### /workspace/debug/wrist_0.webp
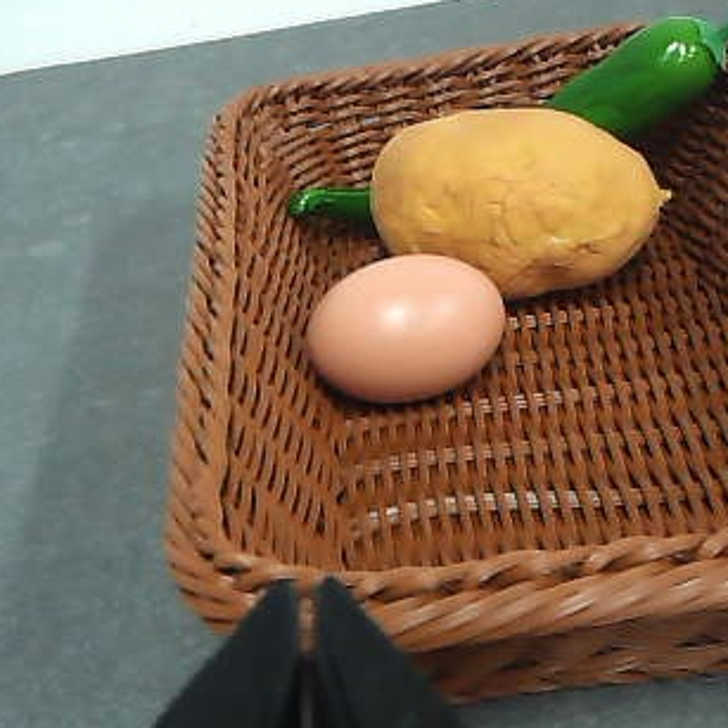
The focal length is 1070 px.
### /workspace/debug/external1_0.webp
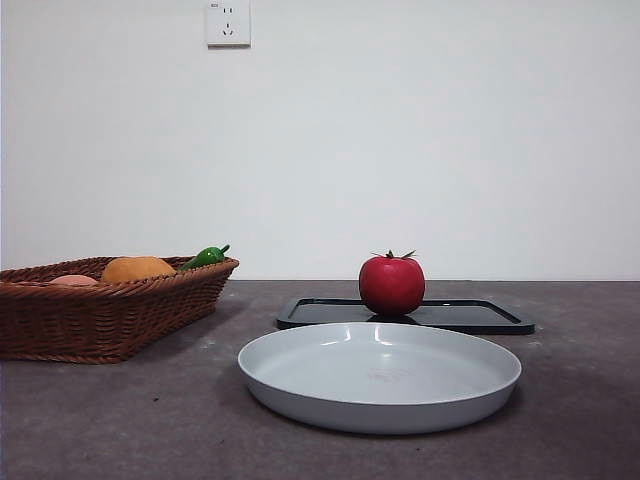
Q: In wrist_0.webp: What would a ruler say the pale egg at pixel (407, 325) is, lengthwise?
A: Approximately 60 millimetres
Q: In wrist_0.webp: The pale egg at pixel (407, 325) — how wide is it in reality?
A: Approximately 43 millimetres
